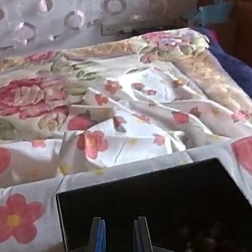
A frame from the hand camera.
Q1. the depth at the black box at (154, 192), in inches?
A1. approx. 8.5in

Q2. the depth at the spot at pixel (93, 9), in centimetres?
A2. approx. 187.1cm

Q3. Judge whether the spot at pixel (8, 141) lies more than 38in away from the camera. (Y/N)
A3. N

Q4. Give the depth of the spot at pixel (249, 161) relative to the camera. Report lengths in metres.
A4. approx. 0.302m

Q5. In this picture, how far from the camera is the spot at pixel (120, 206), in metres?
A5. approx. 0.210m

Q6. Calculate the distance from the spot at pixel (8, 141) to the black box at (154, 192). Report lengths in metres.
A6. approx. 0.626m

